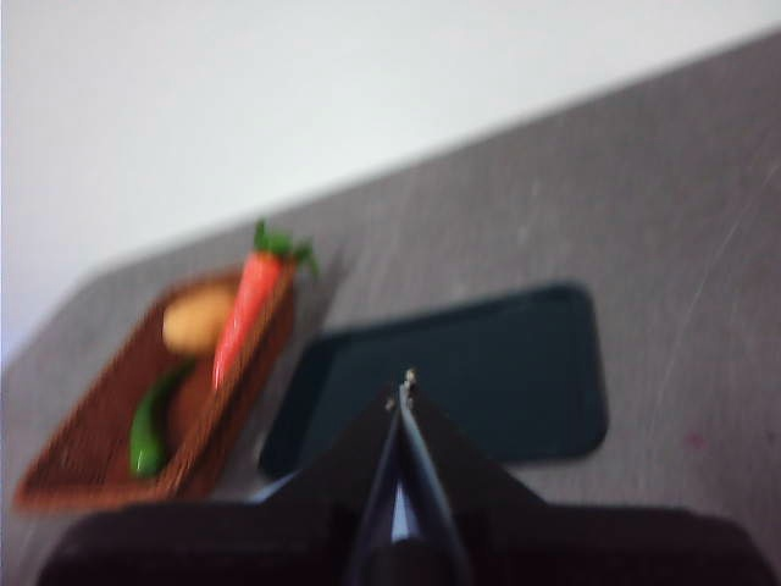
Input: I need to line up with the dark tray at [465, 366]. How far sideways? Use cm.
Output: right 5.0
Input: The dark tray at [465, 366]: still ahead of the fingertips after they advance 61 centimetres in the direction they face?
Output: no
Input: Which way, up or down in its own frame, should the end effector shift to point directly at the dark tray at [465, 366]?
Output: down
